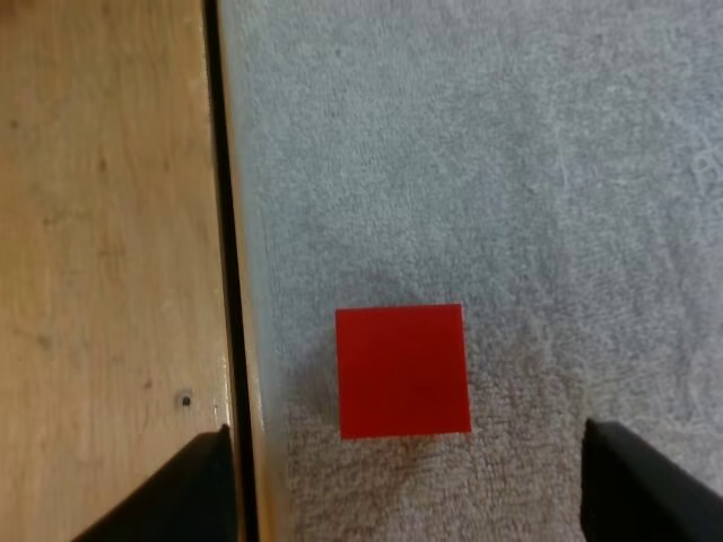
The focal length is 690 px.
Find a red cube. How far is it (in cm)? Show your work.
Position in the image: (400, 355)
Endpoints: (338, 374), (465, 367)
Size in the image = sqrt((465 - 338)^2 + (374 - 367)^2) = 127 px
Real size ≈ 3.7 cm
Distance = focal length * real size / size in the image = 690 * 3.7 / 127 = 20.1 cm
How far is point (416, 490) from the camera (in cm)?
23.6
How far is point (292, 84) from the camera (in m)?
0.261
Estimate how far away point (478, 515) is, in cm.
23.5
